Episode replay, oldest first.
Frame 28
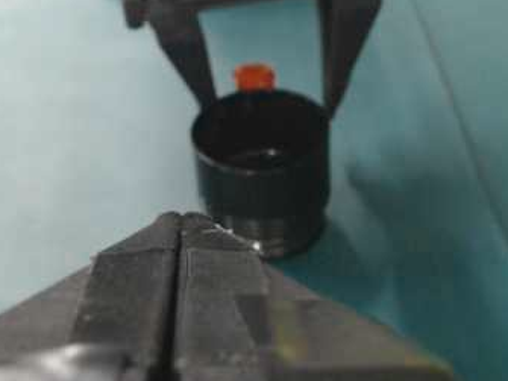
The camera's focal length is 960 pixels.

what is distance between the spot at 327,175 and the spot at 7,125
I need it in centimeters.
approx 24.6 centimeters
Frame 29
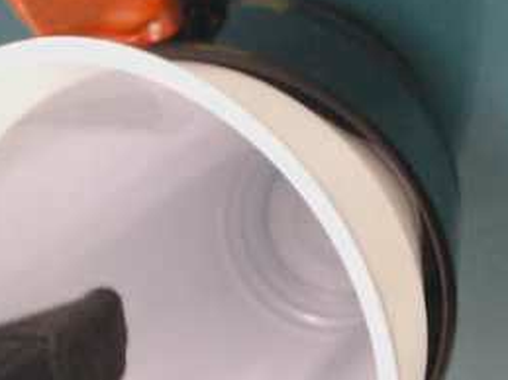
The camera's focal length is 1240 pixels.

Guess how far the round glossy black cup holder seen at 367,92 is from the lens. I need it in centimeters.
Maybe 17.6 centimeters.
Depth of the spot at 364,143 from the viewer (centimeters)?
That's 16.2 centimeters.
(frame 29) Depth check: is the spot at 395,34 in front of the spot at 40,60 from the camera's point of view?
No
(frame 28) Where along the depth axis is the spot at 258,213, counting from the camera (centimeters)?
Roughly 48.0 centimeters.
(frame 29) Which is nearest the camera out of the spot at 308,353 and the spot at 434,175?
The closer one is the spot at 434,175.
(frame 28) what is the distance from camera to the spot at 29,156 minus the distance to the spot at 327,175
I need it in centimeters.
About 10.6 centimeters further away.
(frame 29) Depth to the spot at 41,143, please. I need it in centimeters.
I'd say 17.9 centimeters.
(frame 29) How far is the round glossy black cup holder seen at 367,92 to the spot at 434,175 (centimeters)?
I'd say 2.0 centimeters.
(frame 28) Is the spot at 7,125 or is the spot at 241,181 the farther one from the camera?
The spot at 7,125 is more distant.
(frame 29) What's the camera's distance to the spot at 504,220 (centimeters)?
Around 22.9 centimeters.
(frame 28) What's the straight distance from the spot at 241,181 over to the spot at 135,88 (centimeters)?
That's roughly 21.1 centimeters.
